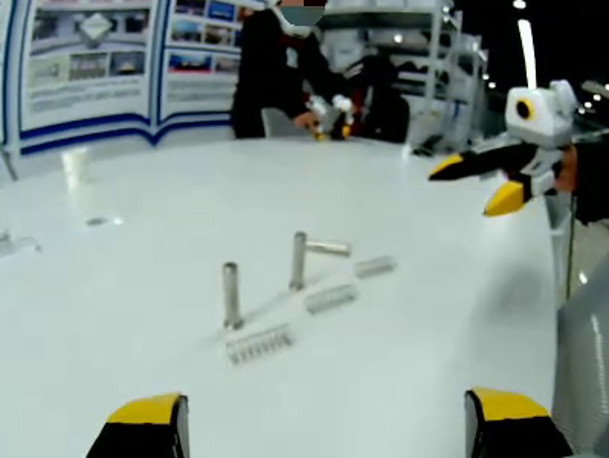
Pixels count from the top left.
Say the depth of the spot at (x=254, y=377). Answer in a sentence.
The spot at (x=254, y=377) sits about 20.8 cm away.
For this photo, is the spot at (x=151, y=119) or the spot at (x=576, y=411) closer to the camera? Answer in a sentence.
That would be the spot at (x=576, y=411).
What's the camera's distance to the spot at (x=63, y=151)? Answer in a sentence.
It's roughly 160.0 cm from the lens.
Which is nearer in depth, the spot at (x=548, y=132) or the spot at (x=107, y=187)? Answer in a sentence.
The nearer one is the spot at (x=548, y=132).
distance from camera to the spot at (x=339, y=438)? Answer in a sentence.
The spot at (x=339, y=438) sits about 16.5 cm away.
Measure the spot at (x=576, y=411) to the spot at (x=548, y=132), straight line. Tell me briefly.
About 28.2 cm.
